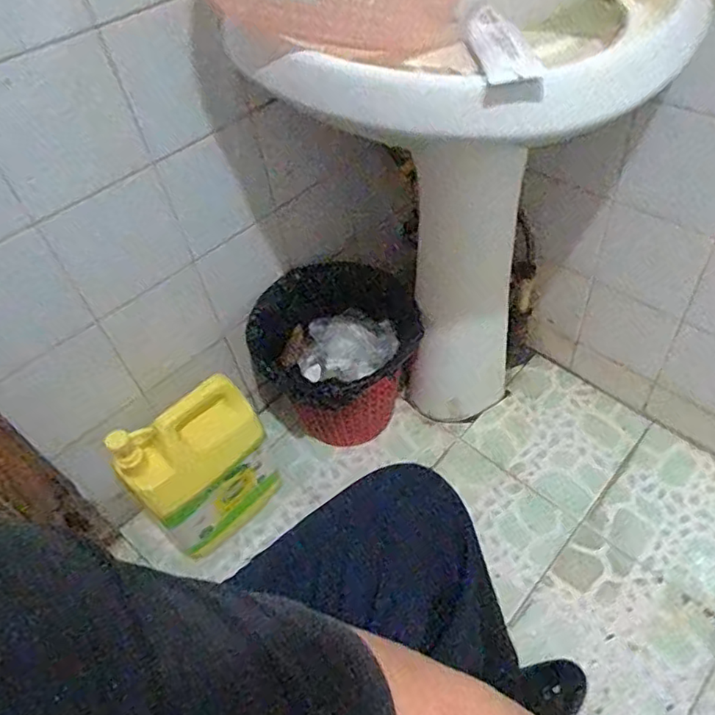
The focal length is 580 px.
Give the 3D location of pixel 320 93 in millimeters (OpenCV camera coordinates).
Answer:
(-31, -238, 537)

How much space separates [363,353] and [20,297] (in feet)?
1.60

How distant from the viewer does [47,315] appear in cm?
76.0

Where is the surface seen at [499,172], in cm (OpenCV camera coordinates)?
(20.3, -26.2, 81.9)

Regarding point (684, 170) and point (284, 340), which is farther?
point (284, 340)

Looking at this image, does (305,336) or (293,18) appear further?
(305,336)

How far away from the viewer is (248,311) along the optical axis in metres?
0.97

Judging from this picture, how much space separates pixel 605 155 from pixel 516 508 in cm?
55.9

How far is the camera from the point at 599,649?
2.620ft

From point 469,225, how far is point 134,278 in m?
0.48

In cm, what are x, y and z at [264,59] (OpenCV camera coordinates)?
(-8.3, -27.0, 54.4)

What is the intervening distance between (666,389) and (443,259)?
0.44m

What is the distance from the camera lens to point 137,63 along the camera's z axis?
0.71m

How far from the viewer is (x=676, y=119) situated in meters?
0.69

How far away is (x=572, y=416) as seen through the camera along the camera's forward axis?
1035 mm

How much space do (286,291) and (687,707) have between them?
838mm

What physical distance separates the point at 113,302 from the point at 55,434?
20.5 cm

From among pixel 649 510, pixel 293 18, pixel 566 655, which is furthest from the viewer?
pixel 649 510

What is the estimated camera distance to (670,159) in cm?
72.5

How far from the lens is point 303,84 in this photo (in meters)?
0.54

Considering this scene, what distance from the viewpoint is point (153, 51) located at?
0.72 metres

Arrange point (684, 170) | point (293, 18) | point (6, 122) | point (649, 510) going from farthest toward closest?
1. point (649, 510)
2. point (684, 170)
3. point (6, 122)
4. point (293, 18)

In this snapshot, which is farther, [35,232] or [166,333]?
[166,333]
